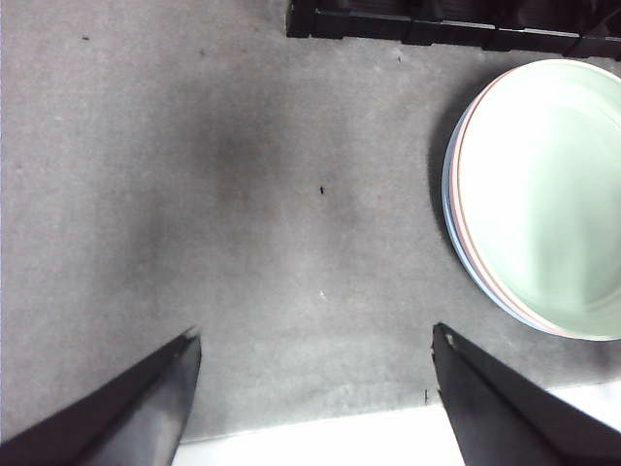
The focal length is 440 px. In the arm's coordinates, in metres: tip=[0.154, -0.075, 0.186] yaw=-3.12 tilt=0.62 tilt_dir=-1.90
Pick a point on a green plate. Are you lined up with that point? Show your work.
Green plate: at (548, 194)
Going straight down, the gripper lands at: (258, 335)
Gap right in the image ≈ 0.220 m
Gap up in the image ≈ 0.104 m
Image right, in the arm's axes = (cos(yaw), sin(yaw)) = (cos(-3.12), sin(-3.12)) = (-1.000, -0.022)
Image up, in the arm's axes = (-sin(yaw), cos(yaw)) = (0.022, -1.000)
Move = gap right * image right + gap up * image up = 0.220 * (-1.000, -0.022) + 0.104 * (0.022, -1.000) = (-0.218, -0.109) m
Target = tip + move = (0.154, -0.075) + (-0.218, -0.109) = (-0.064, -0.184) m
Distance to move = sqrt((-0.218)^2 + (-0.109)^2) = 0.244 m
Lined up (within 0.02 m)? 0.244 >= 0.02, so no
